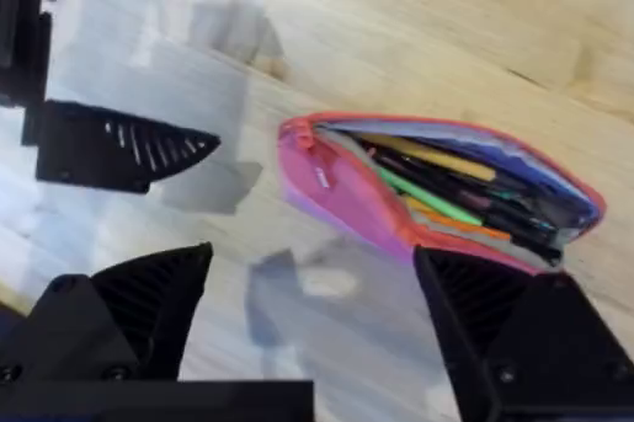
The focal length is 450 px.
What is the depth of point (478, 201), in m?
0.319
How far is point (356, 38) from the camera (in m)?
0.384
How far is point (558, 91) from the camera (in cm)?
36.4
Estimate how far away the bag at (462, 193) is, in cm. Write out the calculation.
Actual size: about 21.5 cm
Edges: (283, 173), (605, 210)
Apparent size = sqrt((605 - 283)^2 + (210 - 173)^2) = 324 px
Distance = focal length * actual size / apparent size = 450 * 21.5 / 324 = 29.9 cm
